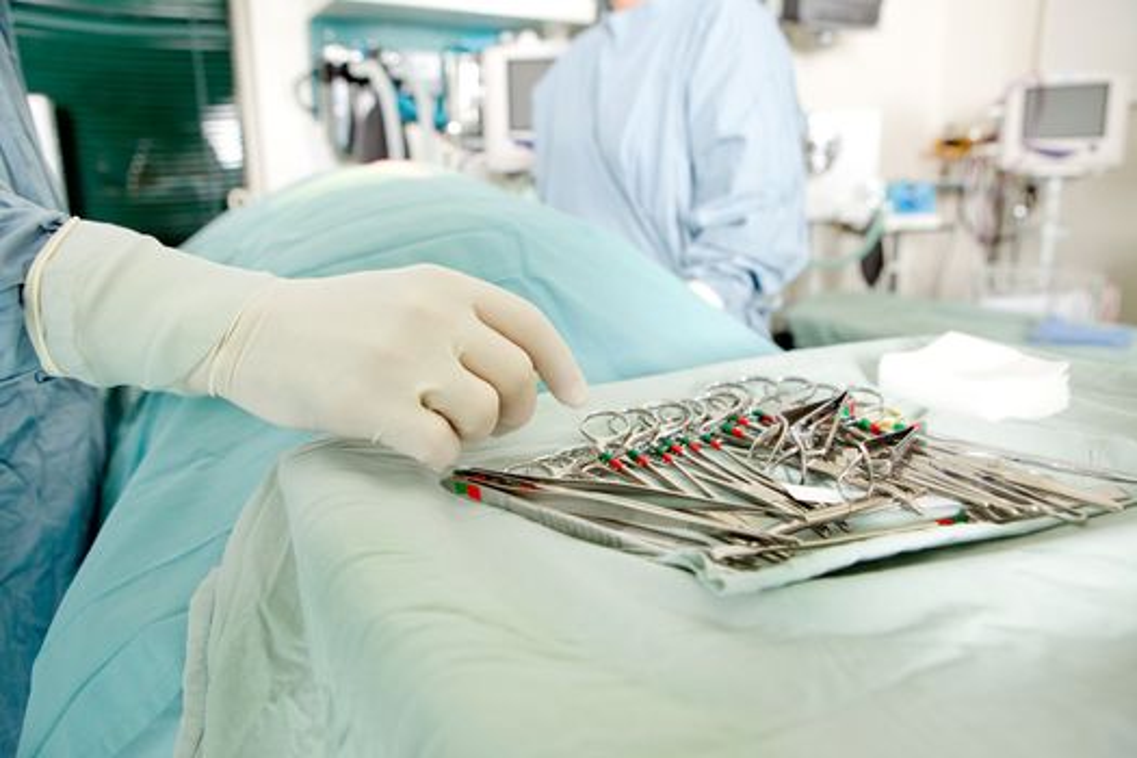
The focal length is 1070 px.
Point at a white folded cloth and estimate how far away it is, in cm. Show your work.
Position in the image: (977, 380)
Endpoints: (880, 369), (1068, 388)
Size in the image = √((1068 - 880)² + (388 - 369)²) = 189 px
Actual size ≈ 10.4 cm
Depth = focal length · actual size / size in the image = 1070 · 10.4 / 189 = 58.9 cm
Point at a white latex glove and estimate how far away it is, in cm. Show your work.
Position in the image: (299, 343)
Endpoints: (27, 295), (585, 386)
Size in the image = √((585 - 27)² + (386 - 295)²) = 565 px
Actual size ≈ 26.7 cm
Depth = focal length · actual size / size in the image = 1070 · 26.7 / 565 = 50.6 cm
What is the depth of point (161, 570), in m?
0.533
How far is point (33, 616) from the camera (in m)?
0.652
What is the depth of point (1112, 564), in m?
0.397
